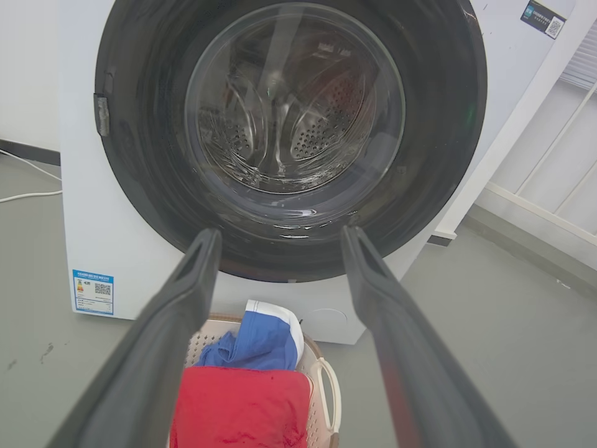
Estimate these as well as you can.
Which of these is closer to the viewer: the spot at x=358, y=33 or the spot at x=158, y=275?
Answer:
the spot at x=358, y=33
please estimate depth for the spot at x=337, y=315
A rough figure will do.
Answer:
0.66 metres
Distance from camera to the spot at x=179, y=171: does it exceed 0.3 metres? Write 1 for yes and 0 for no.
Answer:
1
